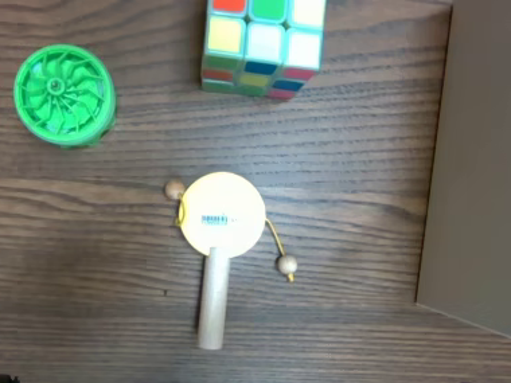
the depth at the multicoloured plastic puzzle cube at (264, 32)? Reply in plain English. The z-distance from the camera to the multicoloured plastic puzzle cube at (264, 32) is 0.204 metres.
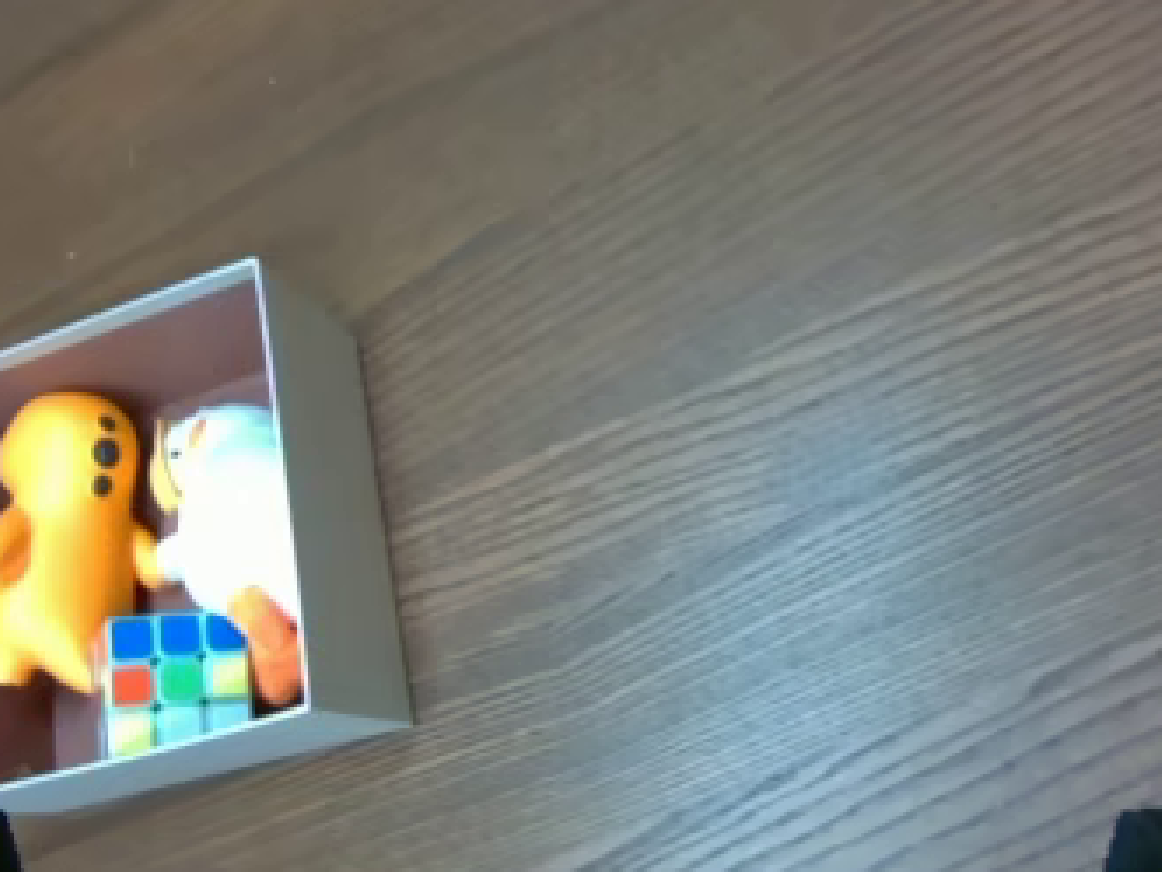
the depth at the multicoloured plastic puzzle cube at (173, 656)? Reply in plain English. The z-distance from the camera to the multicoloured plastic puzzle cube at (173, 656) is 0.472 metres.
